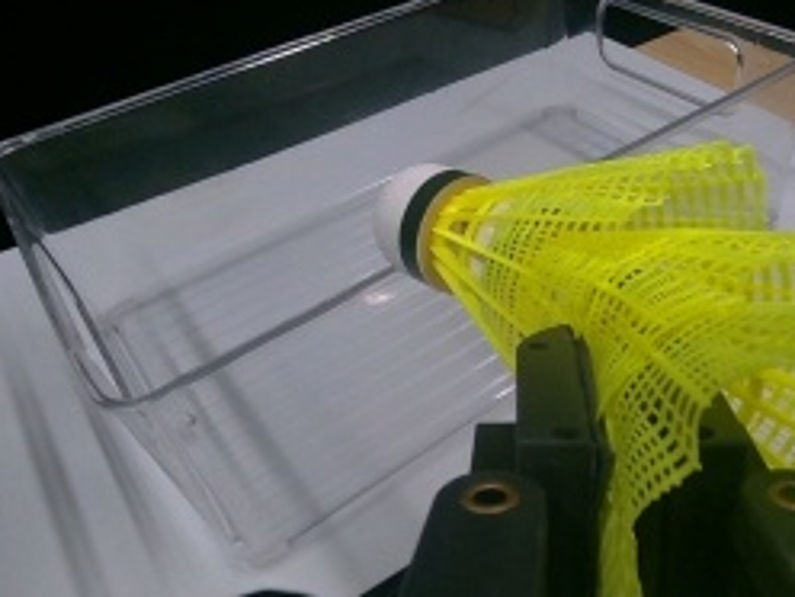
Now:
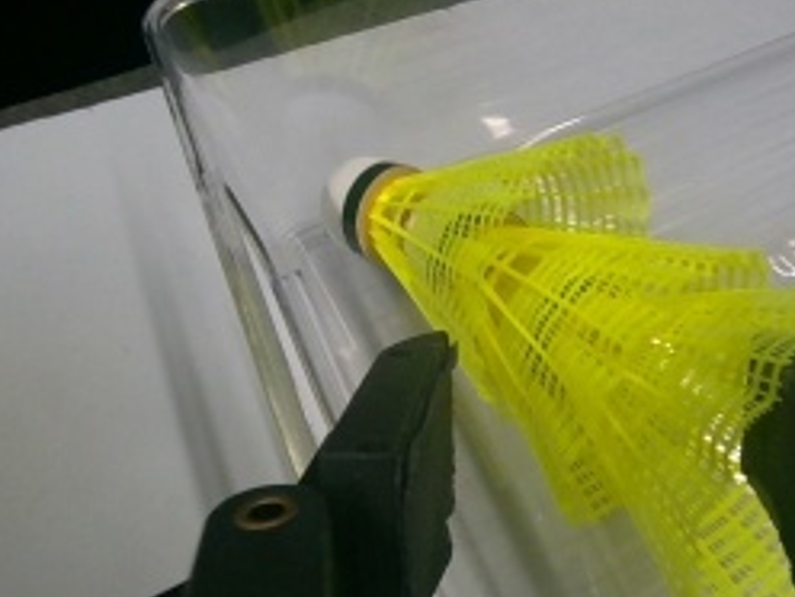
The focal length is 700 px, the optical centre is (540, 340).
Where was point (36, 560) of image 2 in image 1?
out of view
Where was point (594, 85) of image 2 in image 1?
[329, 194]
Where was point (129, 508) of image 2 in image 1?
out of view
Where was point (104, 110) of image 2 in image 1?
out of view
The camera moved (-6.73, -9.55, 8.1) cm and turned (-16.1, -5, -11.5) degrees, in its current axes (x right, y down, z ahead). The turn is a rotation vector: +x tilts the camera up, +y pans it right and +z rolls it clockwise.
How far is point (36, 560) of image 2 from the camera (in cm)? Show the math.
In image 1: out of view, so can't triangulate
Estimated depth ≈ 16.1 cm
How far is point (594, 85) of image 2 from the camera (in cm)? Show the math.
In image 1: (329, 194)
Lens distortion: small
Corrected for the turn = (329, 194) rotated by (16.1, 5, 11.5) degrees = (431, -62)
Shift in x = 431 - 594 = -163 px
Pixels from centre = 431 - 540 = -109 px
Depth = (focal length * move right - pixels from centre * move ahead) / shift = (700 * (-6.73) - (-109) * 8.1) / (-163) = (-4711 - (-882.9)) / (-163) = -3828.1 / (-163) = 23.5 cm
